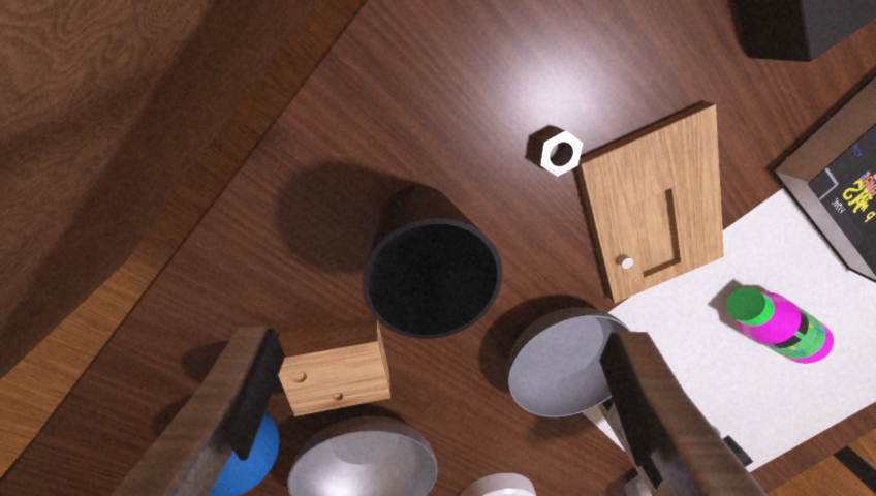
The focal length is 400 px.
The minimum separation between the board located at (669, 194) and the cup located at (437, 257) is 88 millimeters.
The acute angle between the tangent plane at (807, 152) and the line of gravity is 0°.
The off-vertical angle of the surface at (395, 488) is 41°.
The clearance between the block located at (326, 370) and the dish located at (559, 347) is 95 millimeters.
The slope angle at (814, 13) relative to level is 0°.
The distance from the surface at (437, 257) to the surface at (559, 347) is 152 millimeters.
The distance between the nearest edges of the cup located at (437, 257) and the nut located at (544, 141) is 61 millimeters.
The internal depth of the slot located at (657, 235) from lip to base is 7 millimeters.
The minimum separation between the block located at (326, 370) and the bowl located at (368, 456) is 20 millimeters.
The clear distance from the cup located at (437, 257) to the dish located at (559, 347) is 89 millimeters.
